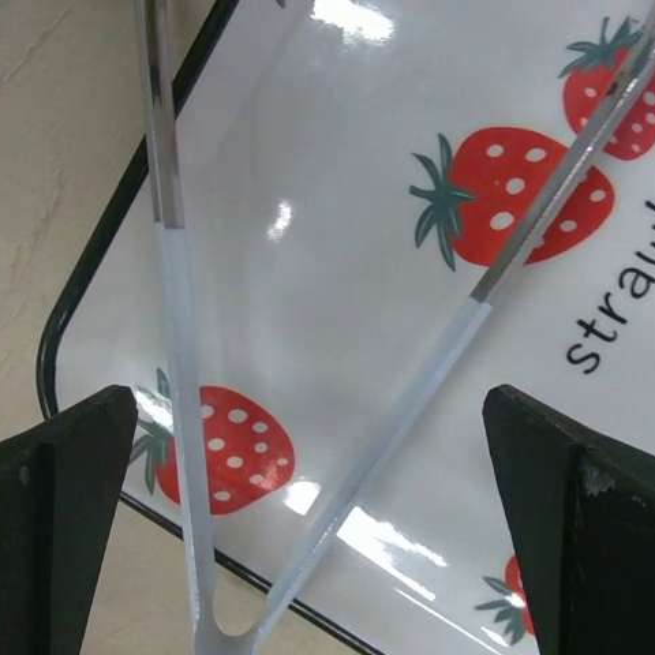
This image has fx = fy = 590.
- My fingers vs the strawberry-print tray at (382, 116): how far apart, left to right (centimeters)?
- 2.4 cm right
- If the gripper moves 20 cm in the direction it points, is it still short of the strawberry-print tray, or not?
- no
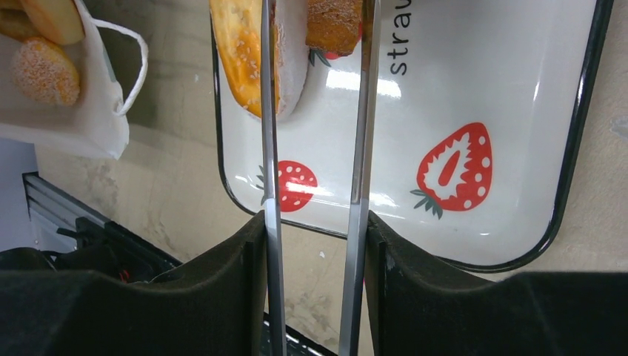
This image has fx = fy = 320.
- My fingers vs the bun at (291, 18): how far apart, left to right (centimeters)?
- 1.8 cm left
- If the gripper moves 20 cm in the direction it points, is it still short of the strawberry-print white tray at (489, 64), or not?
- no
